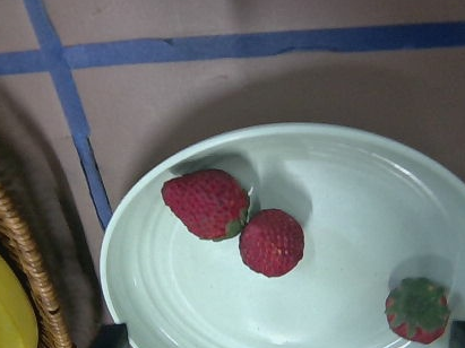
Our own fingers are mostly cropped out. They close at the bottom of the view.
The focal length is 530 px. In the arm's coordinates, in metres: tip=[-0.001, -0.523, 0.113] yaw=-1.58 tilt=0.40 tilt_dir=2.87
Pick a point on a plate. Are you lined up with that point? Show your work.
Plate: pixel (298, 345)
Spot straight below the gripper: (301, 177)
Gap right in the picture: about 0.001 m
Gap up in the picture: about -0.117 m
Picture right, in the arm's axes = (cos(yaw), sin(yaw)) = (cos(-1.58), sin(-1.58)) = (-0.009, -1.000)
Picture up, in the arm's axes = (-sin(yaw), cos(yaw)) = (1.000, -0.009)
Move = gap right * picture right + gap up * picture up = 0.001 * (-0.009, -1.000) + (-0.117) * (1.000, -0.009) = (-0.117, 0.000) m
Goal = tip + move = (-0.001, -0.523) + (-0.117, 0.000) = (-0.118, -0.523) m
Distance to move = sqrt((-0.117)^2 + 0.000^2) = 0.117 m
Lined up (within 0.02 m)? 0.117 >= 0.02, so no
